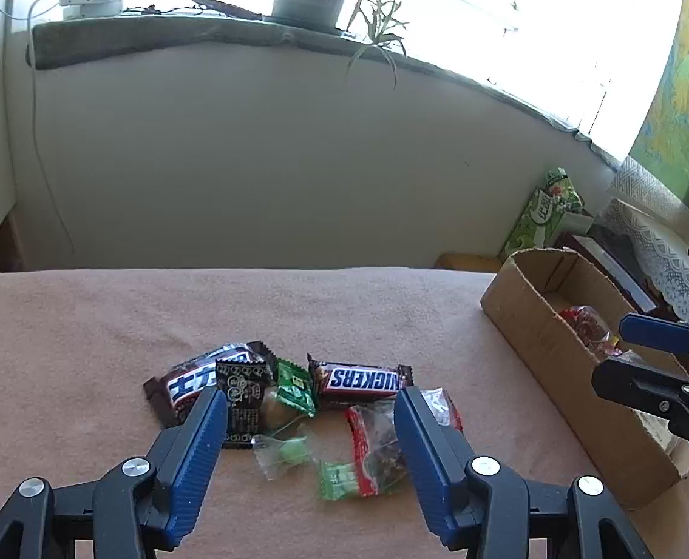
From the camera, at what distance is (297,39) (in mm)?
503

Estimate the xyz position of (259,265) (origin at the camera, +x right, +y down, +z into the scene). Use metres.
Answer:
(-0.177, -0.031, 0.768)

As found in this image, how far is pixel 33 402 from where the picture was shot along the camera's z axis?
0.506 feet

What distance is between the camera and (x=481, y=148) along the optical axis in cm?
76.3

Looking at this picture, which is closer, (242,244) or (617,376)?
(617,376)

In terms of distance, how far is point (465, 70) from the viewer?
1.399m

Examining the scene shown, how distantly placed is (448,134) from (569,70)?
1.537 metres

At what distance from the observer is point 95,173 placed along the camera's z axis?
51.3 cm

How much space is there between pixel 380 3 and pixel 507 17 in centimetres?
135.4

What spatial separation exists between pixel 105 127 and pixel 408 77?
1.740 feet

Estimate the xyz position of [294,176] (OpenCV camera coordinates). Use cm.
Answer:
(-9.0, -19.1, 66.3)

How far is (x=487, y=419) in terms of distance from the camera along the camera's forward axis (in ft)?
0.809

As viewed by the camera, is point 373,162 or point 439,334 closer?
point 439,334

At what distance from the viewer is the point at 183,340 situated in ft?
0.750

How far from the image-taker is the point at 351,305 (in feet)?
0.998

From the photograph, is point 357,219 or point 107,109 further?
point 357,219

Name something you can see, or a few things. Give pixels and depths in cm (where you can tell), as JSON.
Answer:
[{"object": "clear red-edged packet", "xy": [379, 450]}, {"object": "dark chocolate bar", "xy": [191, 381], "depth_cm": 18.8}]
